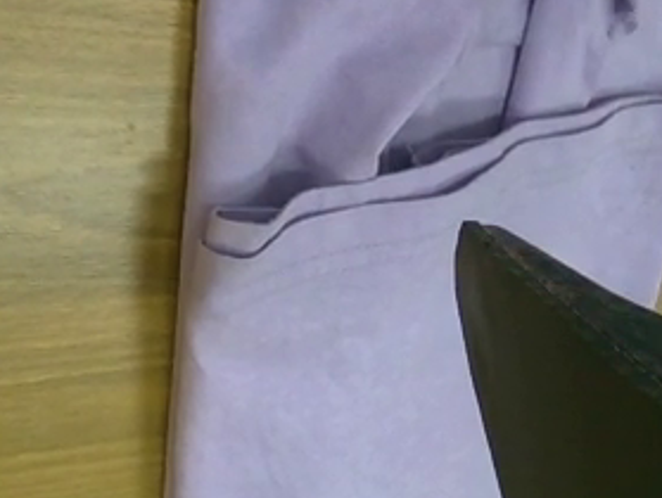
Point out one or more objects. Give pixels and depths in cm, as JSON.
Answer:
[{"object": "shirt", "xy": [423, 32], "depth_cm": 26.0}]

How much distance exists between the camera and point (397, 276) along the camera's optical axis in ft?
0.96

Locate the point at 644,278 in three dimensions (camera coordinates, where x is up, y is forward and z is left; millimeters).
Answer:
(-11, 384, -123)

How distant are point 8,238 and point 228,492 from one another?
11.1cm

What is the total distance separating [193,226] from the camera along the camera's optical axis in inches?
10.01

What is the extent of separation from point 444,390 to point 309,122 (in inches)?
4.89

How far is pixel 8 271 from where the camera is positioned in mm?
234

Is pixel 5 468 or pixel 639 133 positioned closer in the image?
pixel 5 468

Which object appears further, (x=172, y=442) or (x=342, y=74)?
(x=172, y=442)

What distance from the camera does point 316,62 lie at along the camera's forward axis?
0.819ft

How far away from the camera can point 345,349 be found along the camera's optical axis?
0.963 feet

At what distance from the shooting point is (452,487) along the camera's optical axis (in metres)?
0.36

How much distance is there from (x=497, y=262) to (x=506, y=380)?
16 mm

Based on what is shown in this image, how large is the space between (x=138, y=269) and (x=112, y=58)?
0.204 feet

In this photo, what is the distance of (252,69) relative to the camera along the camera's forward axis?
24.2cm

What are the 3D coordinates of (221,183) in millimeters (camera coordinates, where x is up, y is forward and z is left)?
(18, 251, 30)

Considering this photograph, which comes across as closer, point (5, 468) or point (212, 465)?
point (5, 468)

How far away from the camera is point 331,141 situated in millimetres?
261
